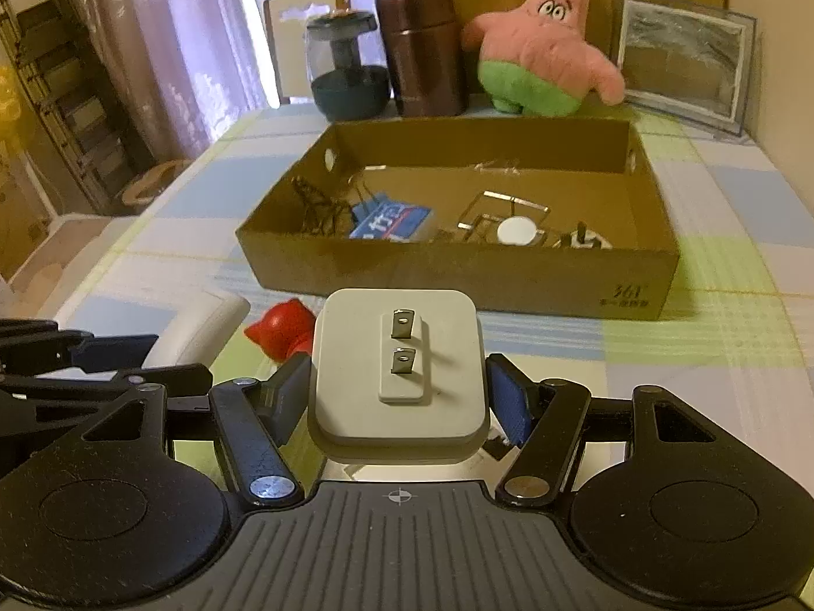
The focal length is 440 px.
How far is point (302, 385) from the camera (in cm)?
11.4
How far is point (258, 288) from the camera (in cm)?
38.1
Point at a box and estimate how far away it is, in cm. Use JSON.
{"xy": [585, 168], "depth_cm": 43.5}
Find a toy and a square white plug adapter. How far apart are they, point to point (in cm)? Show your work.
Toy: pixel (285, 328), depth ≈ 29.0 cm
Square white plug adapter: pixel (398, 392), depth ≈ 11.4 cm
Offset in the image plane ≈ 7.9 cm
Depth offset = 29.0 − 11.4 = 17.6 cm
Straight-line distance = √(offset in the image plane² + depth offset²) = √(7.9² + 17.6²) = 19.3 cm
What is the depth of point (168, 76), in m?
1.654
